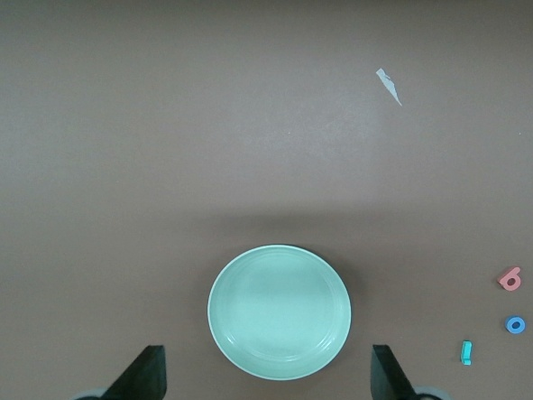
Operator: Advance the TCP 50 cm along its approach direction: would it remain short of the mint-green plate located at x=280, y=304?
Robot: No.
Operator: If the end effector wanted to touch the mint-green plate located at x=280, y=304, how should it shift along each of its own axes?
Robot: Left by 0.7 cm / down by 8.7 cm / forward by 32.9 cm.
